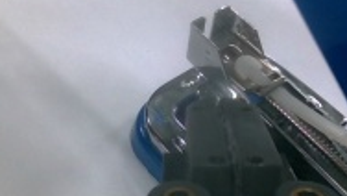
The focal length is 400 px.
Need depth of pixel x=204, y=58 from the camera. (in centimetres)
10.6 cm.
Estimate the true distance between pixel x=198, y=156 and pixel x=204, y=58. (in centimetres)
3.8 cm.
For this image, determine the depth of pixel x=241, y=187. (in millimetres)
70 mm.
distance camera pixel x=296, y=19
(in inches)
7.0 in.
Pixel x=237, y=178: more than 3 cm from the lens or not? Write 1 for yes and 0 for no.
1
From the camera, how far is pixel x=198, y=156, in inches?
2.9 in.
